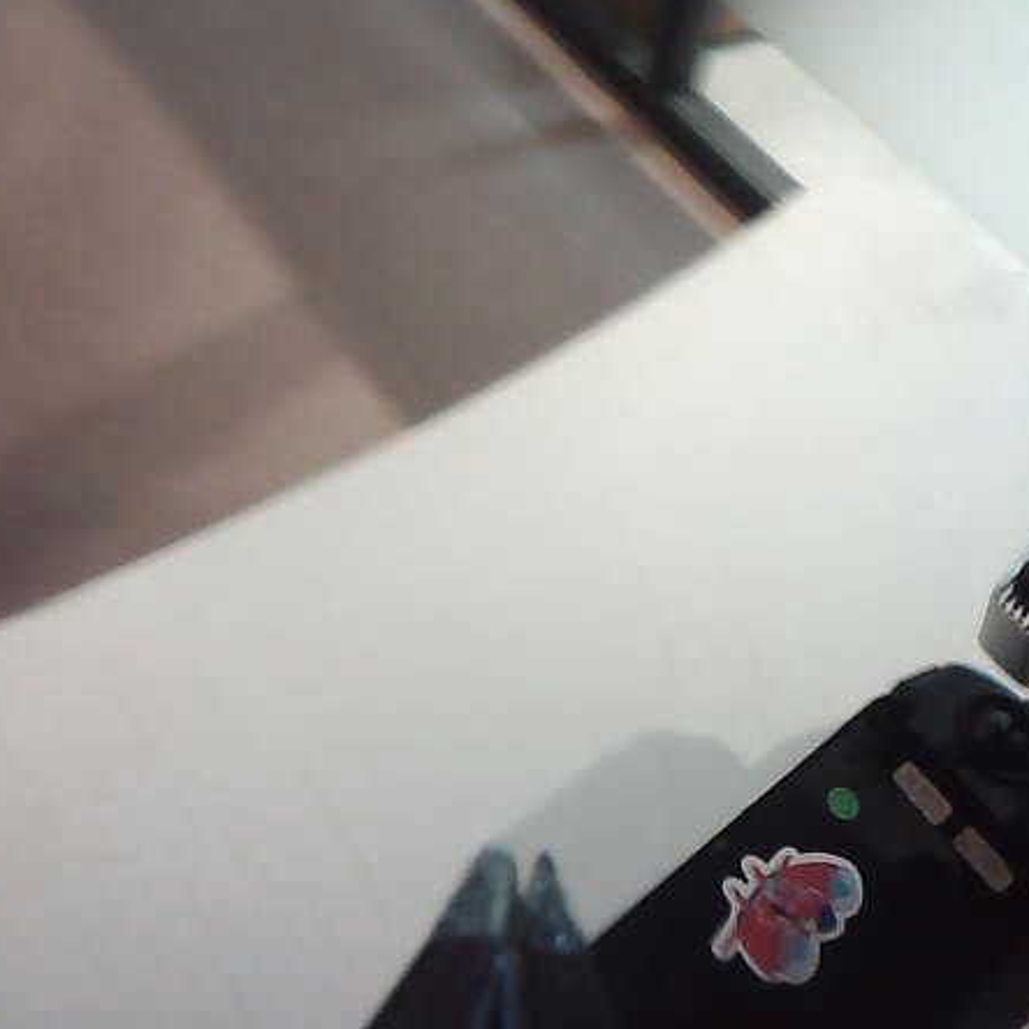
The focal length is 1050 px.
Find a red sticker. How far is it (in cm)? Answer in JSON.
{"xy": [786, 918], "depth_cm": 29.9}
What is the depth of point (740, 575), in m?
0.402
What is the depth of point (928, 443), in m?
0.468
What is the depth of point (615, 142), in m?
1.537
